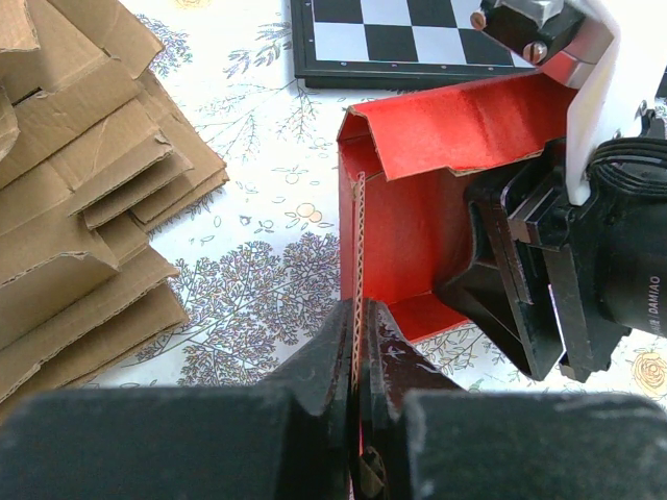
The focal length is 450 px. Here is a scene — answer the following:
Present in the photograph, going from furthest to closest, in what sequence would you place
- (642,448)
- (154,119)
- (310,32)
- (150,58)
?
1. (310,32)
2. (154,119)
3. (150,58)
4. (642,448)

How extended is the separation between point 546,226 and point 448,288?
94mm

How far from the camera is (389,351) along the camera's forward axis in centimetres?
9.6

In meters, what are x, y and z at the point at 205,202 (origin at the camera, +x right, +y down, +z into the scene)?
(-0.076, -0.028, 0.276)

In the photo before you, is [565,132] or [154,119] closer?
[565,132]

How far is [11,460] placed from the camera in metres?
0.03

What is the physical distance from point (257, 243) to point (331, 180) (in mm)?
63

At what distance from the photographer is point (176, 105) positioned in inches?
11.48

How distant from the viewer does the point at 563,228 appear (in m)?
0.13

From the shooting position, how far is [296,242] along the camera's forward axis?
0.885 feet

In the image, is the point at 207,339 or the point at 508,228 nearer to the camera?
the point at 508,228

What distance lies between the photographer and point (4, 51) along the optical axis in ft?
0.59

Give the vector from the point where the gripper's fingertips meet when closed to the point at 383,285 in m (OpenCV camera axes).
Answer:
(0.015, -0.003, 0.072)

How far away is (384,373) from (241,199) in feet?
0.70

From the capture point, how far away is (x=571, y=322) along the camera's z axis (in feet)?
0.50

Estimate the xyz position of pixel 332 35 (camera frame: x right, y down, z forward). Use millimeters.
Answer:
(0, -149, 313)

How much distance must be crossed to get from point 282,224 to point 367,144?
0.429 feet

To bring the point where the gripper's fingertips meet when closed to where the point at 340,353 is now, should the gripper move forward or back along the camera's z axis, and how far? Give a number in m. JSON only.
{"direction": "back", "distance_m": 0.053}

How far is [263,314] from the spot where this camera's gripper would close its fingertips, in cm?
11.4

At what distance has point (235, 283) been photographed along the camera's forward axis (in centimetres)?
25.7

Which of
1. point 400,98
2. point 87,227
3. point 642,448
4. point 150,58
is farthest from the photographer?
point 150,58

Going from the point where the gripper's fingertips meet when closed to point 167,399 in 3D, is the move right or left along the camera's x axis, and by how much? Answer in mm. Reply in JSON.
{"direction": "left", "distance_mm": 22}

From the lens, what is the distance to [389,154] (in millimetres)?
127

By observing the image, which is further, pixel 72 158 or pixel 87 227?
pixel 72 158

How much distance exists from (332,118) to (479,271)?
0.17m

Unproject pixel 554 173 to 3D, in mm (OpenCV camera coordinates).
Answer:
(72, -25, 140)

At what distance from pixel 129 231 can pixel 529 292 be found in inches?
7.92
